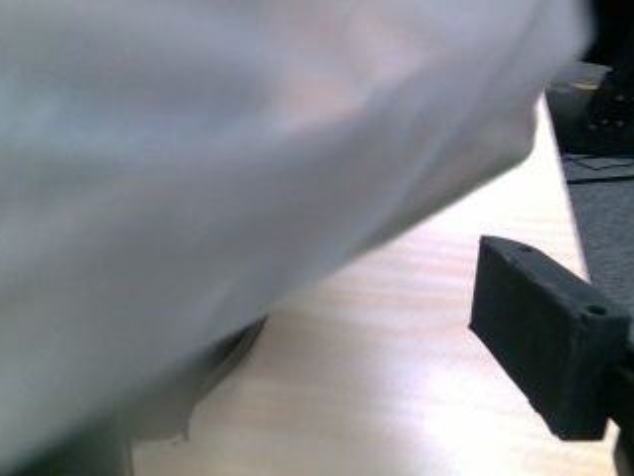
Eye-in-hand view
The z-distance from the camera to point [250, 371] is seven inches.
The distance from the camera to point [569, 147] is forty-two inches.
Point [591, 310] is at a depth of three inches.
The z-distance from the camera to point [286, 375] is seven inches.
When point [613, 332] and point [329, 375] are compared by distance to the camera, the closer is point [613, 332].
In camera coordinates, point [597, 324] has a depth of three inches.
